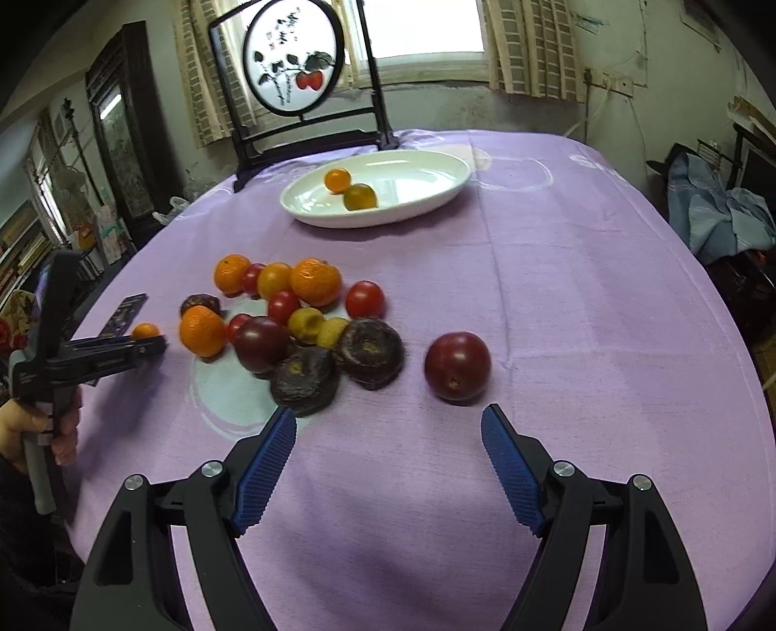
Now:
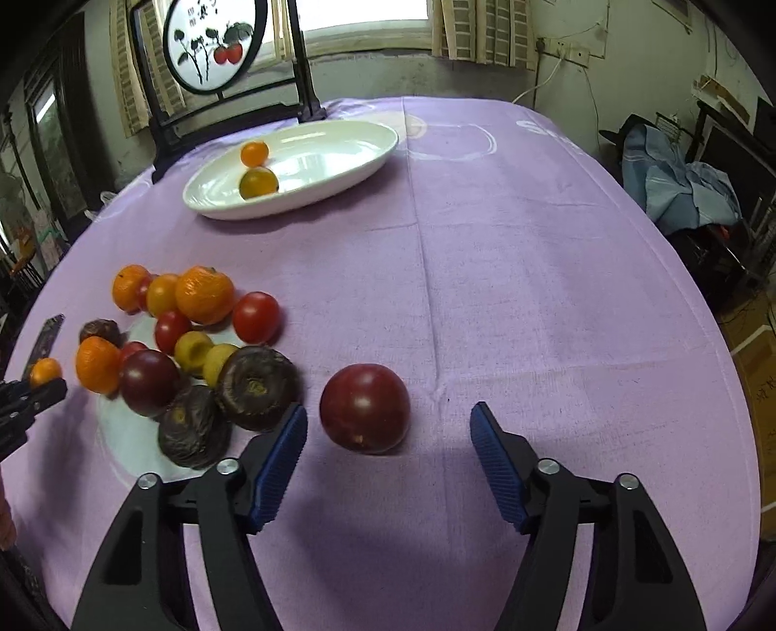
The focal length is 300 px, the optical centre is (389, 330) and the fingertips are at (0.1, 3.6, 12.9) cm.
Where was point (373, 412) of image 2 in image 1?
[467, 363]
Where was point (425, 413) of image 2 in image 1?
[499, 377]
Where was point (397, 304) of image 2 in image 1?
[477, 300]
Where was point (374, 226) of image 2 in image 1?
[455, 243]
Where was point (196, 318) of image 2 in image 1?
[309, 299]
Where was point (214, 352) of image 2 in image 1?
[328, 323]
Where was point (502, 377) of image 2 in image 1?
[556, 355]
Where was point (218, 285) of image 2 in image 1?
[331, 273]
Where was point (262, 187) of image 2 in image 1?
[364, 201]
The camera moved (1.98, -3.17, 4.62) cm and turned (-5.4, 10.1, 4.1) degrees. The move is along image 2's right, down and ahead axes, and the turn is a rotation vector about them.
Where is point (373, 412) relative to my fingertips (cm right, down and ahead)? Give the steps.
Same point in image 1: (467, 363)
Lens distortion: small
Without the rotation = (467, 363) rotated by (5.4, -10.1, -4.1) degrees = (413, 330)
Shift in y = 330 - 412 = -82 px
Pixels from centre = 330 - 330 = 0 px
Depth = (focal length * move down - pixels from centre * move ahead) / shift = (300 * (-3.17) - 0 * 4.62) / (-82) = (-951 - 0) / (-82) = -951 / (-82) = 11.6 cm
Right of the camera = (x - centre x) * depth / focal length = (373 - 389) * 11.6 / 300 = -0.6 cm
Down from the camera = (y - centre y) * depth / focal length = (412 - 330) * 11.6 / 300 = 3.2 cm
From the fingertips = (right, down, depth) - fingertips = (-0.6, 3.2, 11.6) - (0.1, 3.6, 12.9) = (-0.7, -0.4, -1.3) cm
Between the fingers? yes
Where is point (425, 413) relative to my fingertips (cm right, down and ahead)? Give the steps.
Same point in image 1: (499, 377)
Lens distortion: small
Without the rotation = (499, 377) rotated by (5.4, -10.1, -4.1) degrees = (443, 341)
Shift in y = 341 - 413 = -72 px
Pixels from centre = 341 - 330 = 11 px
Depth = (focal length * move down - pixels from centre * move ahead) / shift = (300 * (-3.17) - 11 * 4.62) / (-72) = (-951 - 50.82) / (-72) = -1001.82 / (-72) = 13.9 cm
Right of the camera: about 1.7 cm
Down from the camera: about 4.0 cm
From the fingertips = (right, down, depth) - fingertips = (1.7, 4.0, 13.9) - (0.1, 3.6, 12.9) = (1.6, 0.4, 1.0) cm
Between the fingers? maybe
